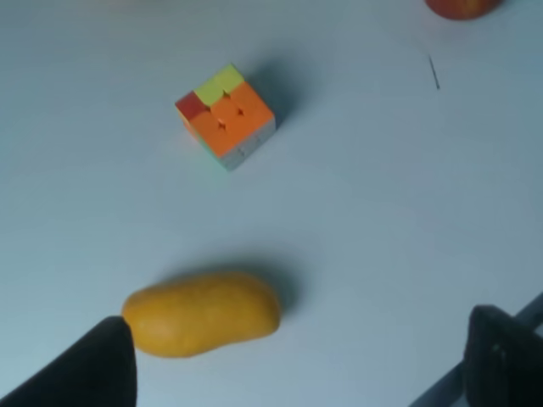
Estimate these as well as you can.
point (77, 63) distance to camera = 453 millimeters
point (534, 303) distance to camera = 412 millimeters
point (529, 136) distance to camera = 435 millimeters
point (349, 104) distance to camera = 442 millimeters
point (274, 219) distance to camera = 426 millimeters
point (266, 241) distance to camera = 423 millimeters
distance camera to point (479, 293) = 413 millimeters
